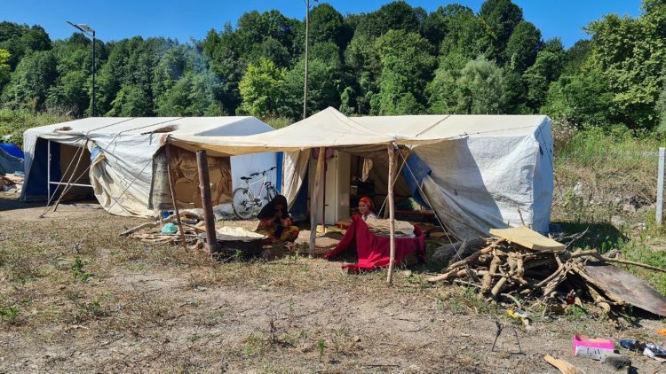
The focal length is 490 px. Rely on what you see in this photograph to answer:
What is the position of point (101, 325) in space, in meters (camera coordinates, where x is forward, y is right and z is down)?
(4.26, -1.99, 1.20)

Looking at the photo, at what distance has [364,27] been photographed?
2242 inches

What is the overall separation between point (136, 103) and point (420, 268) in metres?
47.1

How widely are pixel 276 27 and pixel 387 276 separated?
57.3 m

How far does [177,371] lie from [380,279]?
289 centimetres

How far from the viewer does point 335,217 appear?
981 centimetres

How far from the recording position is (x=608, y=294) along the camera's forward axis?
4766 mm

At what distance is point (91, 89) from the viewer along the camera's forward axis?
5019 cm

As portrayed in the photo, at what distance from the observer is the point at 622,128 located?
23.4 meters

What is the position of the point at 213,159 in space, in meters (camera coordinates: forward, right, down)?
(8.72, -2.10, -0.49)

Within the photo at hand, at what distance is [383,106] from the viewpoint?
128 feet

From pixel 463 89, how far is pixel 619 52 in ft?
33.6

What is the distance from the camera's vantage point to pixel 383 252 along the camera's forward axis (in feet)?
20.8

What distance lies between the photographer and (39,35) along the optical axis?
64.4 m

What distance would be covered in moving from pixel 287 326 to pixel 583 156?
32.6 ft

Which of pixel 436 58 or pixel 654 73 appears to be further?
pixel 436 58

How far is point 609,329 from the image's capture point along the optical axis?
4.47 m

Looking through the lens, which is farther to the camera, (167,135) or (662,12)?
(662,12)

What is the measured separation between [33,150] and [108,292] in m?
9.79

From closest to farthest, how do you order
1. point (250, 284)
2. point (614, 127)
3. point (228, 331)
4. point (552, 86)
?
point (228, 331) < point (250, 284) < point (614, 127) < point (552, 86)

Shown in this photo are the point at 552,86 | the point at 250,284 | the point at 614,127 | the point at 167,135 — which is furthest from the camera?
the point at 552,86

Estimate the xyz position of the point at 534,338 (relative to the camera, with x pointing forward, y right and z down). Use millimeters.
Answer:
(4211, 1711, 1296)

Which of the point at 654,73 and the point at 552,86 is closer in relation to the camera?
the point at 654,73
